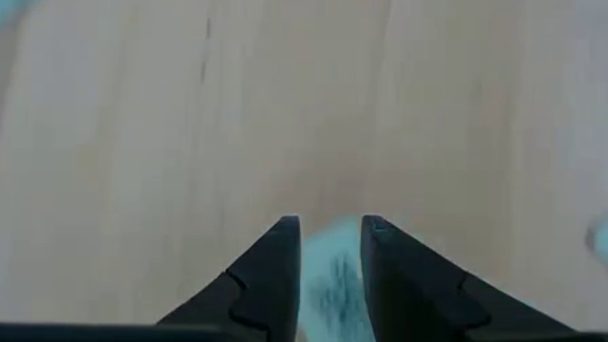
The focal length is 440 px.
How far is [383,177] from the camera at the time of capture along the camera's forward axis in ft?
0.527

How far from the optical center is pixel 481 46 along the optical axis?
165mm

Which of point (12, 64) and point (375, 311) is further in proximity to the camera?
point (12, 64)

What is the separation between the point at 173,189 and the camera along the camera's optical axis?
15.9 centimetres

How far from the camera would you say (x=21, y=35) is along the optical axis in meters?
0.164

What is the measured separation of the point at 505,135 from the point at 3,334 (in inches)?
6.41

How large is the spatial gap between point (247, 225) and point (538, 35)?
0.419 feet

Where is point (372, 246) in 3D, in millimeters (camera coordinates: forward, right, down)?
(92, 14, 15)

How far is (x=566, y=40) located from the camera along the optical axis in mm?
166

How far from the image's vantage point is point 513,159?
0.530 feet

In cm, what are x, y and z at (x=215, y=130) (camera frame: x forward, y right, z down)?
(16.2, -3.3, -1.5)

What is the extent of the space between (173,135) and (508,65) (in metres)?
0.126

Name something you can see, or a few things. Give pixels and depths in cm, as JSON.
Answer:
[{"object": "small pale-green paper Stevia sachets", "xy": [333, 307], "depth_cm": 15.6}]

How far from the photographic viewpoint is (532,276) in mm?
158

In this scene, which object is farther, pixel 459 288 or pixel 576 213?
pixel 576 213

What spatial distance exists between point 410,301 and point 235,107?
4.27 inches

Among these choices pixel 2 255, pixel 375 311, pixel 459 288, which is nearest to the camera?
pixel 459 288

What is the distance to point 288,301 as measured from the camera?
79mm
